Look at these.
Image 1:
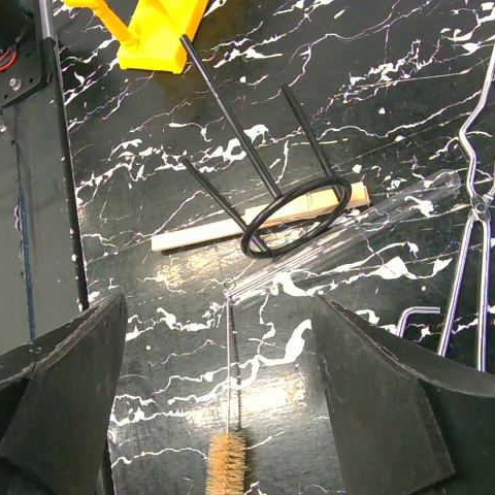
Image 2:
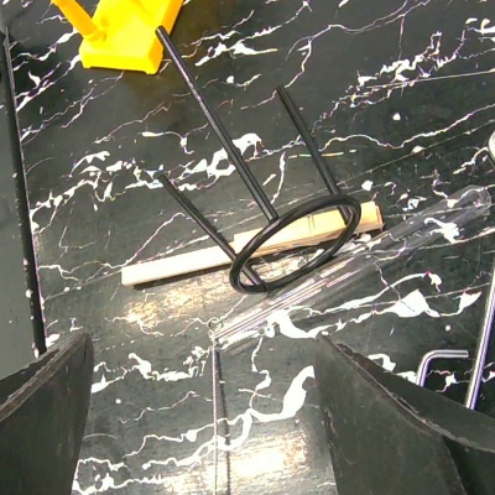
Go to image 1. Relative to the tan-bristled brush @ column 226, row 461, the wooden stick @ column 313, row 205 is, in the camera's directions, 6.3 centimetres right, 17.6 centimetres up and 1.8 centimetres forward.
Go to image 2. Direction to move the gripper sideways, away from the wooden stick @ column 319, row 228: left.
